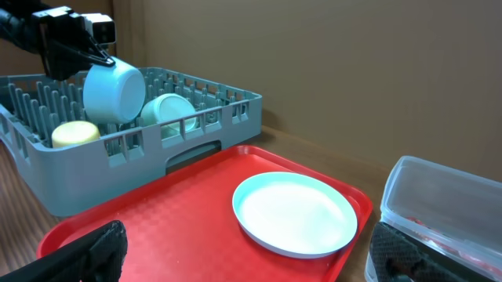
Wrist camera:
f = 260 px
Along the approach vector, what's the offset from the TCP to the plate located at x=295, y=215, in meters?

0.235 m

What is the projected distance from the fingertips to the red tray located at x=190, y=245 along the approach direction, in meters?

0.165 m

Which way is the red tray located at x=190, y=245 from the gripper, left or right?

left

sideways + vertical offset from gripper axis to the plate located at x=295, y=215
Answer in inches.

right 2.8 in, down 7.7 in

